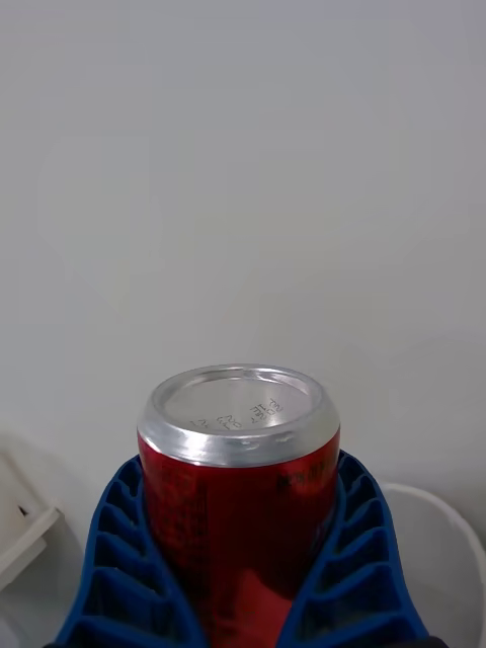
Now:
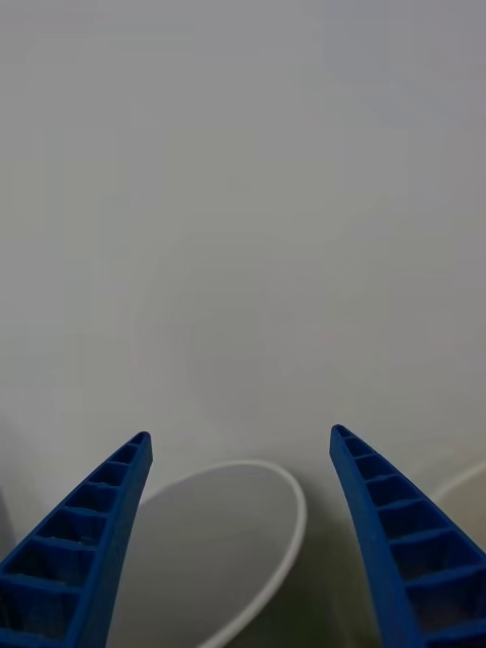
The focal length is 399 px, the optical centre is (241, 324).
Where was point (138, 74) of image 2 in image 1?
[173, 86]
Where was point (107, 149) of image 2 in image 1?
[149, 174]
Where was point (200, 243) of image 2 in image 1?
[272, 252]
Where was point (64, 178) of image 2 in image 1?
[105, 216]
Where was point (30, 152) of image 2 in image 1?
[65, 197]
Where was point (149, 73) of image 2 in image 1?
[186, 82]
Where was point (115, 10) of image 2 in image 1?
[139, 26]
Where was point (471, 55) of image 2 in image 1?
out of view
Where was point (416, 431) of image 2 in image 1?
out of view
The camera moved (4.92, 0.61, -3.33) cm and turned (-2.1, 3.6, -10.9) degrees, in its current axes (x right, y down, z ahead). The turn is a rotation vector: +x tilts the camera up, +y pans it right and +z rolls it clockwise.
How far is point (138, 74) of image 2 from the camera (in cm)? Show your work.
Same point in image 1: (173, 86)
Lens distortion: small
With the camera's turn undone = (173, 86) rotated by (2.1, -3.6, 10.9) degrees = (195, 52)
Disparity in x = 195 − 138 = 57 px
Pixels from centre = 195 − 241 = -46 px
Depth = (focal length × move right − pixels from centre × move ahead) ÷ disparity = (399 × 4.92 − (-46) × (-3.33)) ÷ 57 = (1963.08 − 153.18) ÷ 57 = 1809.9 ÷ 57 = 31.8 cm
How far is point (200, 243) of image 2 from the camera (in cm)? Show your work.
Same point in image 1: (272, 252)
Lens distortion: small
With the camera's turn undone = (272, 252) rotated by (2.1, -3.6, 10.9) degrees = (262, 242)
Disparity in x = 262 − 200 = 62 px
Pixels from centre = 262 − 241 = 21 px
Depth = (focal length × move right − pixels from centre × move ahead) ÷ disparity = (399 × 4.92 − 21 × (-3.33)) ÷ 62 = (1963.08 − (-69.93)) ÷ 62 = 2033.01 ÷ 62 = 32.8 cm
